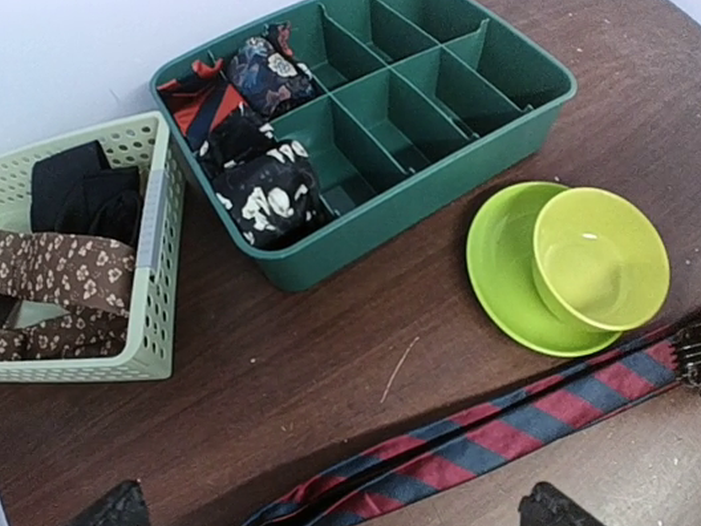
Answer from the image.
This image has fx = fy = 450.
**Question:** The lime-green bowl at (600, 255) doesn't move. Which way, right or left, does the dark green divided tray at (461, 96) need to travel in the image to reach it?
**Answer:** right

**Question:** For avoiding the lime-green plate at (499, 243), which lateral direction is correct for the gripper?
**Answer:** left

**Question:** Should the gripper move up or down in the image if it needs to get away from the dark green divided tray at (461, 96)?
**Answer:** down

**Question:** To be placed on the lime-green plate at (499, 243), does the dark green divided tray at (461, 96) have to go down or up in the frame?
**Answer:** down

